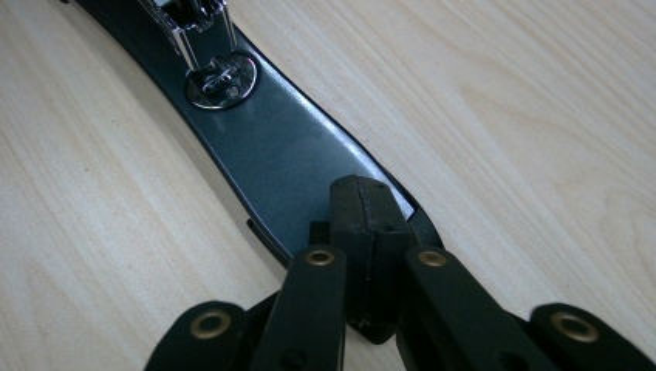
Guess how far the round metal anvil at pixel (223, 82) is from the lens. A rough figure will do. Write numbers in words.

Thirteen centimetres.

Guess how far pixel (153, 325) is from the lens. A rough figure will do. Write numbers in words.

Eleven centimetres.

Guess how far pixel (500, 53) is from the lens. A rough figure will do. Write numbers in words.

Sixteen centimetres.

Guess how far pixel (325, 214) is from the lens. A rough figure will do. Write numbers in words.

Ten centimetres.

